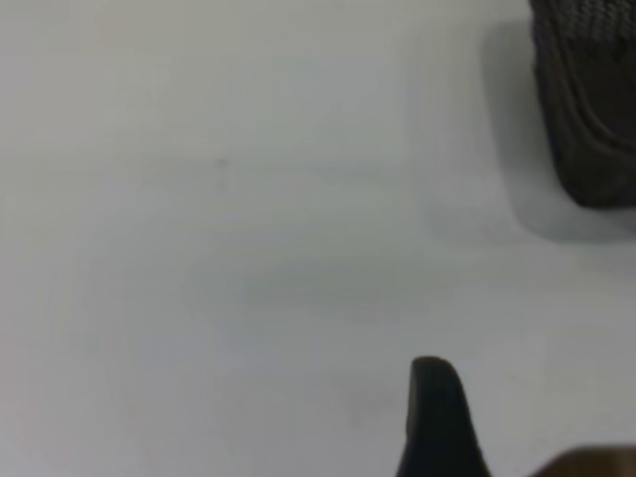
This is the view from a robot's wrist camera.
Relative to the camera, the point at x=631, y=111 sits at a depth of 500 millimeters.
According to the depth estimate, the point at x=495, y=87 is 525 millimeters from the camera.
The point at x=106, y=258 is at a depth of 463 millimeters.
